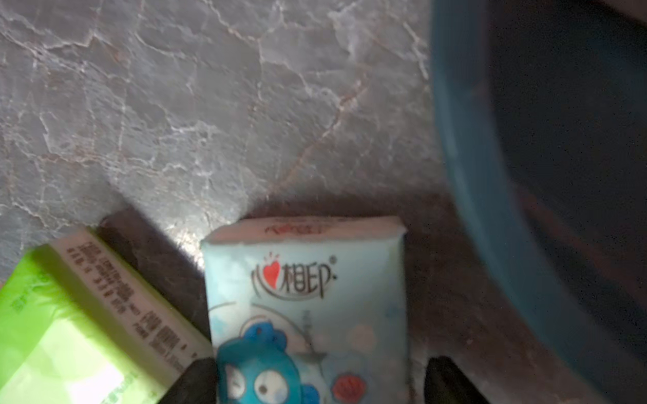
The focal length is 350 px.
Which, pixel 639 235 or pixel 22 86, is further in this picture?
pixel 22 86

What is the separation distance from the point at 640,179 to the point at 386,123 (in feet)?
0.226

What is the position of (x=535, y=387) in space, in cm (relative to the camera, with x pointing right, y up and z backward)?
(6.6, -5.3, -11.2)

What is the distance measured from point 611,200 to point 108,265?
151 mm

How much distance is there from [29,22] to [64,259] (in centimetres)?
7.8

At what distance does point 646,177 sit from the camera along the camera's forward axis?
3.70 inches

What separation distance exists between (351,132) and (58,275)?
94mm

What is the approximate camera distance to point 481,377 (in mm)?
113

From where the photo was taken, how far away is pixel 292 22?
0.337ft

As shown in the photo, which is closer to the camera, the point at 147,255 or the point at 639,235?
the point at 639,235

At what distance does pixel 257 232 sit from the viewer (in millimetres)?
94

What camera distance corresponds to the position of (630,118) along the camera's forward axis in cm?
9.2

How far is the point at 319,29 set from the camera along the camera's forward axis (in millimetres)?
102

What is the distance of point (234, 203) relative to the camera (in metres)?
0.115

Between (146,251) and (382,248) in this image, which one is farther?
(146,251)

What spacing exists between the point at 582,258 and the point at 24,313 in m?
0.156

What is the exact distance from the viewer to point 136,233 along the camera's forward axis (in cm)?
12.1

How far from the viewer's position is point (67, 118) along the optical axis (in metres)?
0.117

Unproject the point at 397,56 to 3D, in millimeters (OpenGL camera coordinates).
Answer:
(22, 40, -101)

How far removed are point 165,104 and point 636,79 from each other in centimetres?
13.6

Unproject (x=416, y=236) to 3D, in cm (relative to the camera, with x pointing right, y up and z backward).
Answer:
(2.9, -1.0, -10.9)
